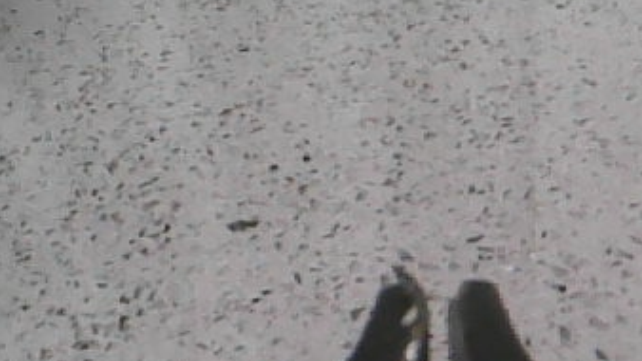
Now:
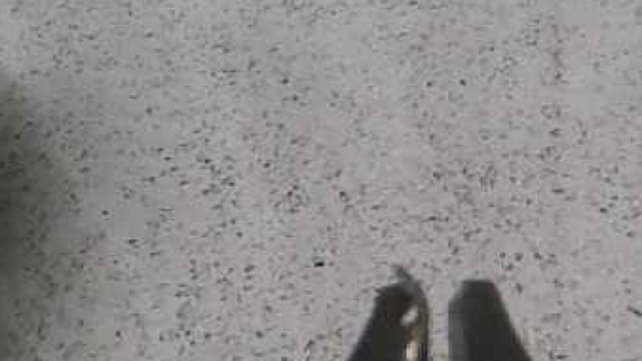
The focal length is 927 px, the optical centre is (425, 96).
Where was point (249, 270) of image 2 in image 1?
[167, 54]
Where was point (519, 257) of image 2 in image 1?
[467, 41]
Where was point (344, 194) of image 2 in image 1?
out of view
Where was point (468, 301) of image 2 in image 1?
on the gripper
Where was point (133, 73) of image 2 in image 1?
out of view
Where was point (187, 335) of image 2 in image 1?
[89, 104]
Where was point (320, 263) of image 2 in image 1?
[246, 48]
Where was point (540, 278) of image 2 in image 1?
[489, 57]
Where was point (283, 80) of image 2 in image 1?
out of view
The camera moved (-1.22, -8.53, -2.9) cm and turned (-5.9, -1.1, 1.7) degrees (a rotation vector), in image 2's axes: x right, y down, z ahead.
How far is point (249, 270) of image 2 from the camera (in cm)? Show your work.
Match in image 1: (167, 54)
Lens distortion: small
Without the rotation = (167, 54) rotated by (5.9, 1.1, -1.7) degrees = (181, -34)
Disparity in y = -34 - 270 = -304 px
Pixels from centre = -34 - 96 = -130 px
Depth = (focal length · move down - pixels from centre · move ahead) / disparity = (927 · (-8.53) - (-130) · (-2.9)) / (-304) = (-7907.31 - 377) / (-304) = -8284.31 / (-304) = 27.3 cm
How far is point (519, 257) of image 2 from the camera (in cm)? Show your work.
Match in image 1: (467, 41)
Lens distortion: small
Without the rotation = (467, 41) rotated by (5.9, 1.1, -1.7) degrees = (482, -57)
Disparity in y = -57 - 257 = -314 px
Pixels from centre = -57 - 96 = -153 px
Depth = (focal length · move down - pixels from centre · move ahead) / disparity = (927 · (-8.53) - (-153) · (-2.9)) / (-314) = (-7907.31 - 443.7) / (-314) = -8351.01 / (-314) = 26.6 cm
